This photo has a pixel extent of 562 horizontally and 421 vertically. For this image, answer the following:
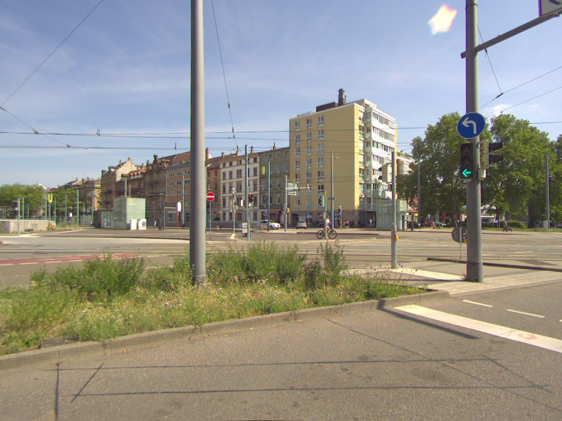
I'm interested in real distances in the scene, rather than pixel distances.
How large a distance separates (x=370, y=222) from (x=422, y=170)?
13.5m

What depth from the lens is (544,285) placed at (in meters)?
7.70

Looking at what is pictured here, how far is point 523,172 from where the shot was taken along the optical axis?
60.8m

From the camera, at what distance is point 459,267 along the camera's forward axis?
10396 millimetres

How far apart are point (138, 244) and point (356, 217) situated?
53.5 m

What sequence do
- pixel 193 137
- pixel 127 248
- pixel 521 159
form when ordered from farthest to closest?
1. pixel 521 159
2. pixel 127 248
3. pixel 193 137

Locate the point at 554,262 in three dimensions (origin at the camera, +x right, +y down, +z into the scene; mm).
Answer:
(8097, 1493, 10665)

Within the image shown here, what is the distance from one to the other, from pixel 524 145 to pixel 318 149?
34638 mm

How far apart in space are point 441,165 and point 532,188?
16.6 m

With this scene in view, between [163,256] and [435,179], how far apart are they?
69534 mm

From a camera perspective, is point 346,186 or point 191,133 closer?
point 191,133

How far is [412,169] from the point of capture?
6601 cm

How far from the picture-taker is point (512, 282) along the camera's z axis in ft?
26.1

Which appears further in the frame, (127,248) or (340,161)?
(340,161)

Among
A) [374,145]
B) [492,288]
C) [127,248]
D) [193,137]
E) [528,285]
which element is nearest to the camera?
[193,137]

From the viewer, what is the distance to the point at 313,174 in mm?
71716

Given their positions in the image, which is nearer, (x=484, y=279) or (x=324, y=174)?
(x=484, y=279)

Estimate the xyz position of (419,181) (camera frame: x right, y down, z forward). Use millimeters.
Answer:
(24899, -5006, 63481)

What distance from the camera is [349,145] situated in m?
66.6

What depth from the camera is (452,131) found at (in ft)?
28.2

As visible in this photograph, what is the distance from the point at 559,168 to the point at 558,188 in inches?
142

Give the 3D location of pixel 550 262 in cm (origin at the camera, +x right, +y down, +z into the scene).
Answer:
(806, 150, 1075)

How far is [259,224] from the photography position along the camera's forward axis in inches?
2110
